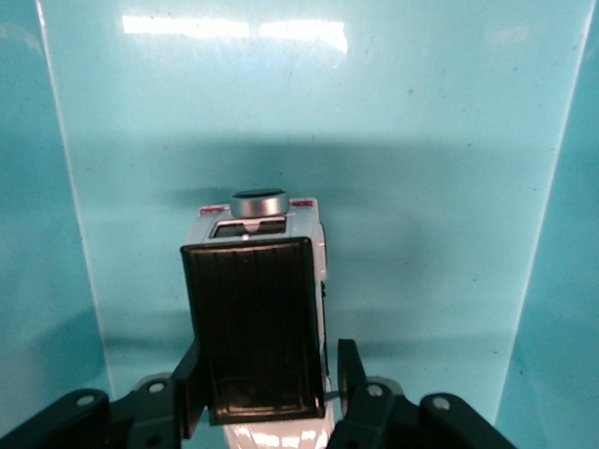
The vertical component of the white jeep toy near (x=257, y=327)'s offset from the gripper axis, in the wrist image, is 28 mm up.
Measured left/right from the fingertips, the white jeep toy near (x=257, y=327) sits 5 mm left.
